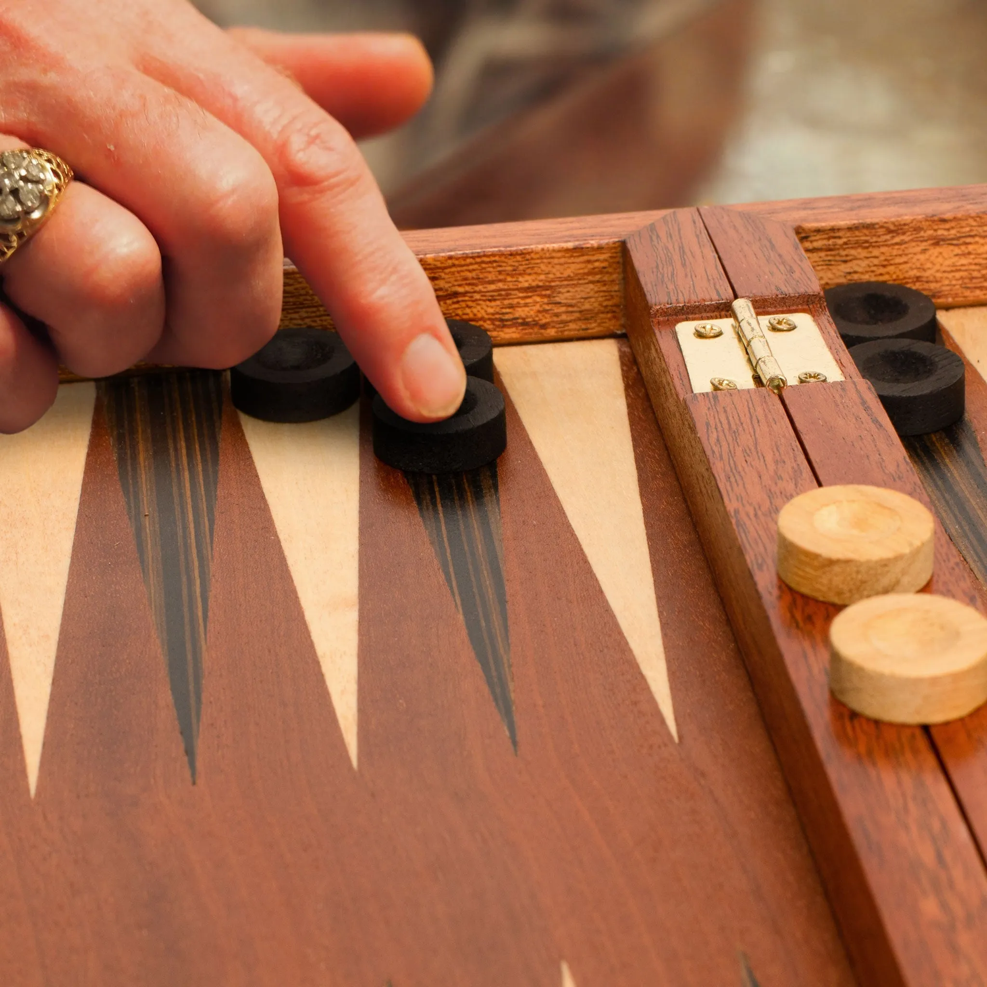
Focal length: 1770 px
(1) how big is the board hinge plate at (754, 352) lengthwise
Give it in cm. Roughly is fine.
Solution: 3
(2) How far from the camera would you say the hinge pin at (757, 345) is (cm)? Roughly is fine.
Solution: 40
